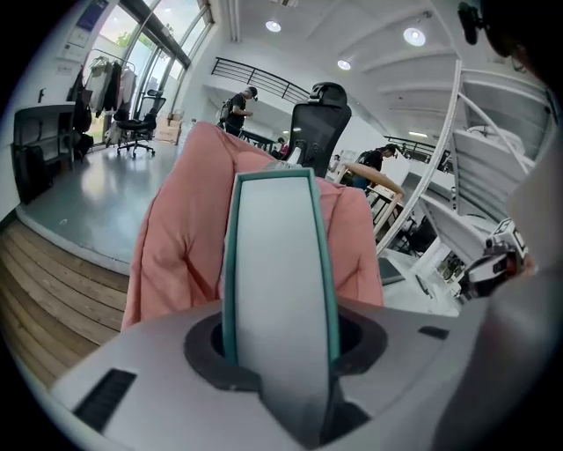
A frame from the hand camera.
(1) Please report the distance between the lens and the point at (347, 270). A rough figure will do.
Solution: 42 cm
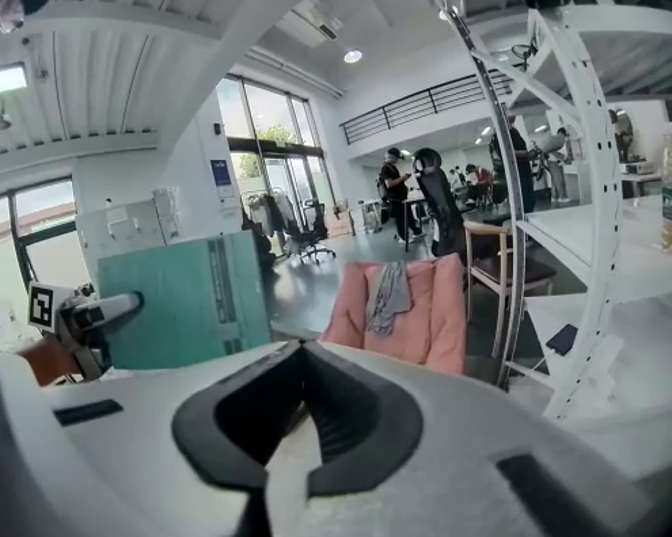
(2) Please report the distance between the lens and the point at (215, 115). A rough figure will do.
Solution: 258 cm
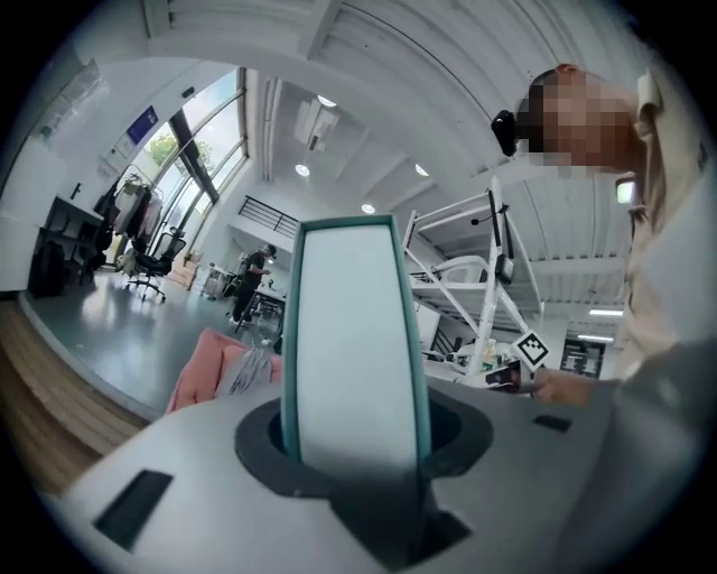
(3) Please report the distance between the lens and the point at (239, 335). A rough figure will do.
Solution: 214 cm
